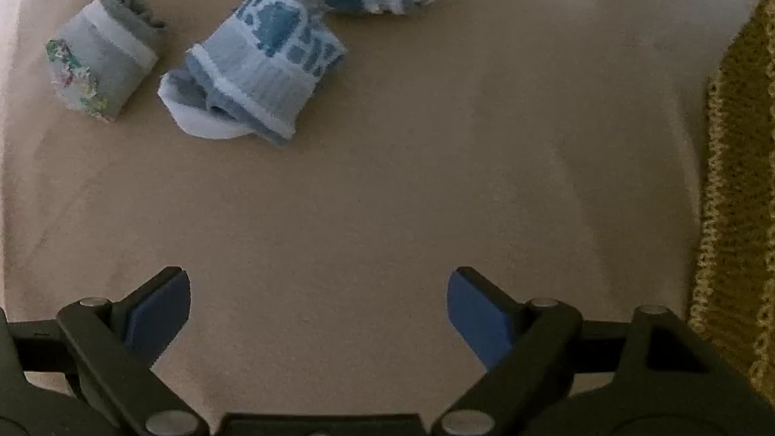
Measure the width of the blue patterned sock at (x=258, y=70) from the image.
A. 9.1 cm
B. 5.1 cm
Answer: B
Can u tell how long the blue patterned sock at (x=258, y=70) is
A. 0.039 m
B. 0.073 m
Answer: B
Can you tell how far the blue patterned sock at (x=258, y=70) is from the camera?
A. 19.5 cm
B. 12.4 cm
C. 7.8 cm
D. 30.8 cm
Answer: A
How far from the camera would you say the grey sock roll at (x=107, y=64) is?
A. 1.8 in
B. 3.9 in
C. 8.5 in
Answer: C
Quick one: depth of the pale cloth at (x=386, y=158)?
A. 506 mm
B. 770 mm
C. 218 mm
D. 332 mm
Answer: C
